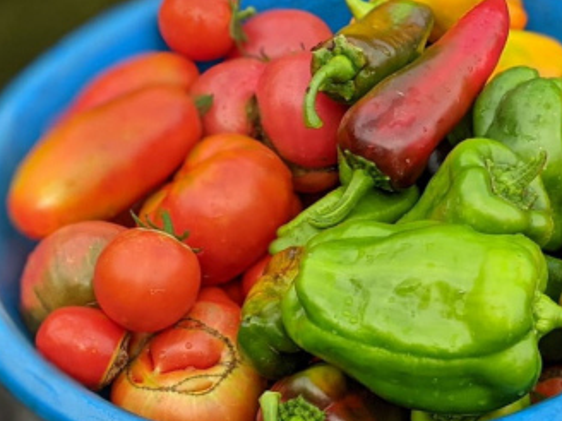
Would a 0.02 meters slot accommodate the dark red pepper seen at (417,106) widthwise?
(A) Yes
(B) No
B
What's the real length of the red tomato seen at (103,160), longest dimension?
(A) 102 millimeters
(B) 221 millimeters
A
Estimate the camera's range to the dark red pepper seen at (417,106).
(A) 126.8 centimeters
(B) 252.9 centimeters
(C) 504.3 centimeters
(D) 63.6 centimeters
D
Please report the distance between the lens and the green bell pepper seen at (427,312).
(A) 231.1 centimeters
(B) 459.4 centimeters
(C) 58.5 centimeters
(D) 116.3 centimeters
C
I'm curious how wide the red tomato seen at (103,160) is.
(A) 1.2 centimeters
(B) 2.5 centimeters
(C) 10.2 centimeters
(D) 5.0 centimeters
D
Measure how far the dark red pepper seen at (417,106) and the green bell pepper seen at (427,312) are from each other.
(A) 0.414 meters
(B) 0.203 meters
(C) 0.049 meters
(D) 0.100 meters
D
